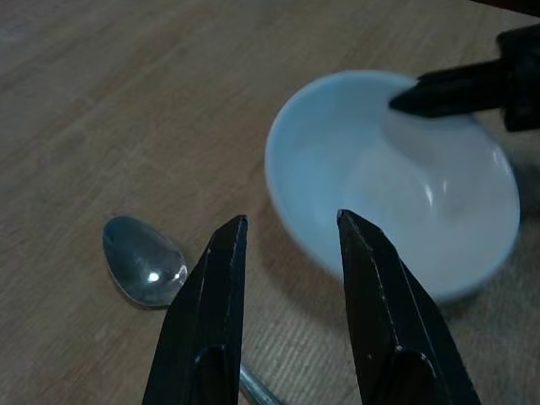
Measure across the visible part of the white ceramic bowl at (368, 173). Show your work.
Actual size ≈ 14.7 cm
Edge pixels: (278, 114), (503, 261)
Size in the image = √((503 - 278)² + (261 - 114)²) = 269 px
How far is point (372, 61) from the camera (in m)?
0.374
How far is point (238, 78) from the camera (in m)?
0.354
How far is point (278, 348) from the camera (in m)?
0.200
